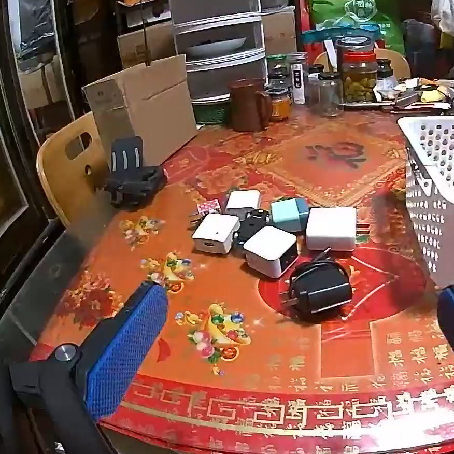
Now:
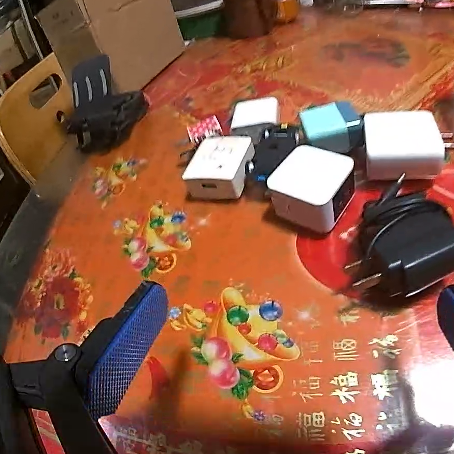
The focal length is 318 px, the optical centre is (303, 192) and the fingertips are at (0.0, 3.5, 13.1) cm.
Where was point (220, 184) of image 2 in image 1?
[216, 244]
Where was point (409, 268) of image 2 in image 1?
[310, 295]
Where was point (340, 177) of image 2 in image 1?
[286, 246]
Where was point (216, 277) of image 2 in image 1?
[207, 297]
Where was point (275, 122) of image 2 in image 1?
[256, 207]
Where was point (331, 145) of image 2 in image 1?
[288, 226]
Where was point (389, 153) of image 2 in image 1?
[321, 234]
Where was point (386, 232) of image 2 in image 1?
[302, 277]
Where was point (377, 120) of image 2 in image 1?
[317, 213]
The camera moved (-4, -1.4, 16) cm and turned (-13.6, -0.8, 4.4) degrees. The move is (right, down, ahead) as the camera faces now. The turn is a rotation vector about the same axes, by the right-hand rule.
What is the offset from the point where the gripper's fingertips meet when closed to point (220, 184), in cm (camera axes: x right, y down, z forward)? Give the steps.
In image 1: (216, 244)
Lens distortion: too large to triangulate
Depth ≈ 26.8 cm
Right of the camera = (x - centre x) · depth / focal length = (220 - 303) · 26.8 / 318 = -7.0 cm
Down from the camera = (y - centre y) · depth / focal length = (184 - 192) · 26.8 / 318 = -0.7 cm
From the fingertips = (right, down, depth) - fingertips = (-7.0, -0.7, 26.8) - (0.0, 3.5, 13.1) = (-7.0, -4.2, 13.7) cm
Would closing now pinch that exact spot? no
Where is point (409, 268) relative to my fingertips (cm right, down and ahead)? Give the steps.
In image 1: (310, 295)
Lens distortion: small
With the camera's turn undone = (310, 295) rotated by (13.6, 0.8, -4.4) degrees = (319, 215)
Parallax in x = 319 - 409 = -90 px
Pixels from centre = 319 - 303 = 16 px
Depth = (focal length · move right - pixels from centre · move ahead) / parallax = (318 · (-4) - 16 · 16) / (-90) = (-1272 - 256) / (-90) = -1528 / (-90) = 17.0 cm
Right of the camera ≈ 6.0 cm
Down from the camera ≈ 4.3 cm
From the fingertips = (right, down, depth) - fingertips = (6.0, 4.3, 17.0) - (0.0, 3.5, 13.1) = (6.0, 0.8, 3.9) cm
Would closing now pinch that exact spot? no
